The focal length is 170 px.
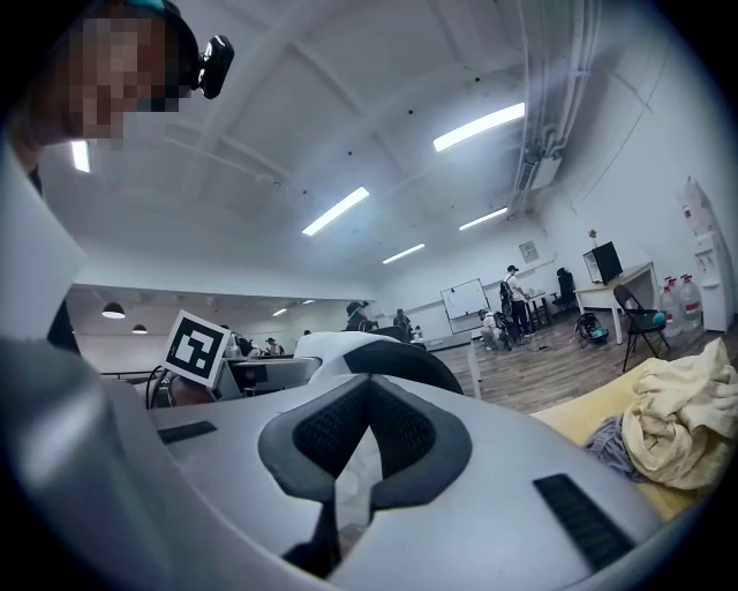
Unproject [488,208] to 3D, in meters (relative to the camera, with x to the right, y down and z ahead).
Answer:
(3.333, -2.344, 4.070)

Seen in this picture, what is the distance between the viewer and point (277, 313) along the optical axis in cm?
664.5

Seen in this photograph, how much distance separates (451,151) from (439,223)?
247.7cm

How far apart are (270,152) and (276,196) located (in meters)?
0.941

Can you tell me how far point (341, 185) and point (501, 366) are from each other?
4481 mm

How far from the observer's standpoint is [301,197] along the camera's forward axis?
3126mm

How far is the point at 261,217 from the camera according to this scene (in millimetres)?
3269

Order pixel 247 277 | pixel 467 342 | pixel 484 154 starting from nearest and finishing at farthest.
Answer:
pixel 467 342, pixel 484 154, pixel 247 277

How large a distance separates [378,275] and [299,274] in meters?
3.092

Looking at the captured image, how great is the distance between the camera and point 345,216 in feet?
12.866

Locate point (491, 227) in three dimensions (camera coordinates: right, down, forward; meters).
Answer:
(3.818, -1.994, 4.622)

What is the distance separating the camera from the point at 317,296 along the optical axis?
4881mm

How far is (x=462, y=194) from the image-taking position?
12.234 ft

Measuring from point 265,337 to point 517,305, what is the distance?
8.329 meters

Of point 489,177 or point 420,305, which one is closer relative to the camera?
point 489,177

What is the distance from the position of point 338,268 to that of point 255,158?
389.9cm

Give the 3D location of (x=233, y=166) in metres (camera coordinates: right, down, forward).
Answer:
(-2.197, -2.012, 2.007)

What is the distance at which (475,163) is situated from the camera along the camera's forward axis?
110.44 inches

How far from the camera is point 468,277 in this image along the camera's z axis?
501.5 centimetres

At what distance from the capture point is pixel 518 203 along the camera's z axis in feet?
11.984

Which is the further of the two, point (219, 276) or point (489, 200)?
point (489, 200)

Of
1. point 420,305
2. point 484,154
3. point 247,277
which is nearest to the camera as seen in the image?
point 484,154

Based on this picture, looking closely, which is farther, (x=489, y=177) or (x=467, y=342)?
(x=489, y=177)
